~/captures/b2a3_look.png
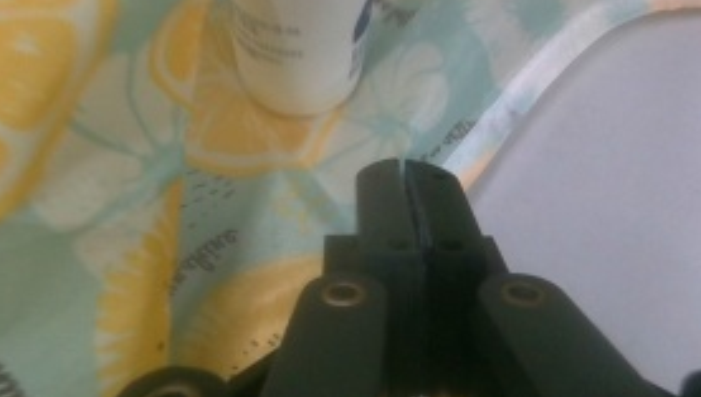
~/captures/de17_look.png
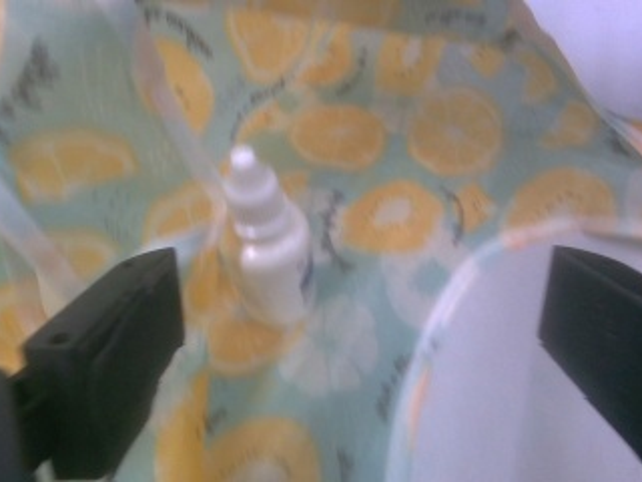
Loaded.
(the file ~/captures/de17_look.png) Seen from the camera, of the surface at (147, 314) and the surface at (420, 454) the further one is the surface at (420, 454).
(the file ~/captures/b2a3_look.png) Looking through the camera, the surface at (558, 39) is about 14.1 centimetres away.
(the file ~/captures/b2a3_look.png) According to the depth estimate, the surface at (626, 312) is 11.8 centimetres from the camera.
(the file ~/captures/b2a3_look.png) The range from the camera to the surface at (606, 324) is 11.6 centimetres.
